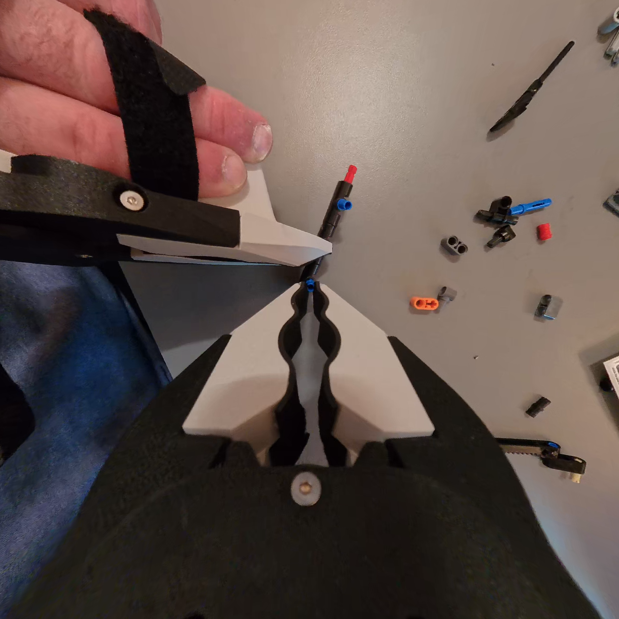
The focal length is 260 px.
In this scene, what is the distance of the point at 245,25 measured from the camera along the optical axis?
15.3cm

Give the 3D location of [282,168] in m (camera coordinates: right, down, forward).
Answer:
(-0.017, -0.089, 0.165)

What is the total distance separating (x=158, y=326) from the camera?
7.24 inches

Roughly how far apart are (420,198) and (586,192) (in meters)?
0.101

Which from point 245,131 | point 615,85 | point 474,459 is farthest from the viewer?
point 615,85

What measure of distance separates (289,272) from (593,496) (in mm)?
277

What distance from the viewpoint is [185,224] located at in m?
0.087

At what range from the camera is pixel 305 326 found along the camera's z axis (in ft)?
0.593

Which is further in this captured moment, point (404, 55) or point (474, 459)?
point (404, 55)

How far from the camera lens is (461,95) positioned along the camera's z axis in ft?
0.507

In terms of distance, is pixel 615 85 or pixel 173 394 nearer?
pixel 173 394

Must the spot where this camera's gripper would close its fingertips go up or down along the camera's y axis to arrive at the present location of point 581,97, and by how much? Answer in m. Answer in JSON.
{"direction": "up", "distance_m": 0.109}

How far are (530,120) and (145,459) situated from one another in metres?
0.243

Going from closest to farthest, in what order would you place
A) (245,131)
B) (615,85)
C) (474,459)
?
(474,459) → (245,131) → (615,85)

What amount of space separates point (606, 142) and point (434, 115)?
10.3cm

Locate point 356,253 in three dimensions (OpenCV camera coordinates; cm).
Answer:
(3.1, -3.7, 17.2)

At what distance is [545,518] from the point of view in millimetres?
197

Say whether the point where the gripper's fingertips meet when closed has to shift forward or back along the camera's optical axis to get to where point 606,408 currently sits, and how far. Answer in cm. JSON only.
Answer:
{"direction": "forward", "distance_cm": 2.9}

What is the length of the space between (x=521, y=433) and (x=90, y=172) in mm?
273

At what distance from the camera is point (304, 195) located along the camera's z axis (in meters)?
0.167

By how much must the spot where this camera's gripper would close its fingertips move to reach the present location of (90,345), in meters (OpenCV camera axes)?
(-0.156, 0.040, 0.032)

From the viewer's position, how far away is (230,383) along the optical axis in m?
0.075

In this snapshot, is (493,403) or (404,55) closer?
(404,55)

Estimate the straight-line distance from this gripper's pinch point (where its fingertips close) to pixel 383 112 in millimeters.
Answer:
114

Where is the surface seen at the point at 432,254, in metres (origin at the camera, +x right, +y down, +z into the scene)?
(0.081, -0.036, 0.170)

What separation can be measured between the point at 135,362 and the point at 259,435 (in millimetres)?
190

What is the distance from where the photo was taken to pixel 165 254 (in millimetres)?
117
